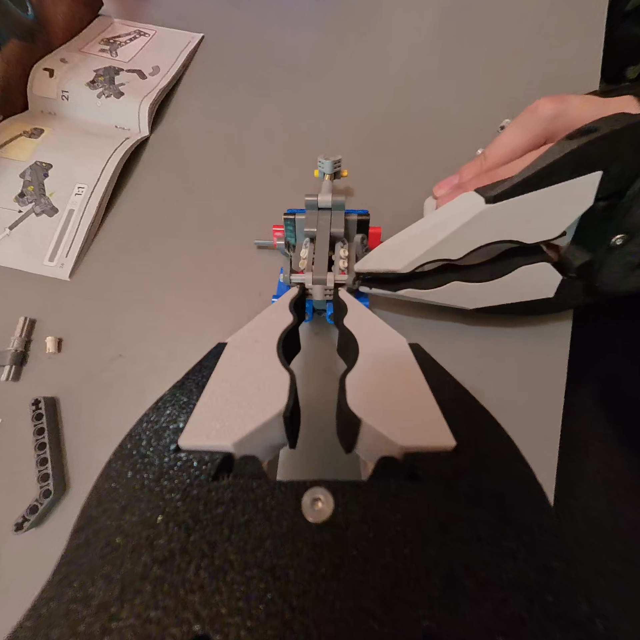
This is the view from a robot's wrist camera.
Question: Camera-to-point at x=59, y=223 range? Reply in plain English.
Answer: The point at x=59, y=223 sits about 188 mm away.

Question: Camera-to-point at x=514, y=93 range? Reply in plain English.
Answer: The point at x=514, y=93 sits about 254 mm away.

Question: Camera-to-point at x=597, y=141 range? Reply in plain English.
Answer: The point at x=597, y=141 sits about 97 mm away.

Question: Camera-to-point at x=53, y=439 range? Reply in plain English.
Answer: The point at x=53, y=439 sits about 149 mm away.

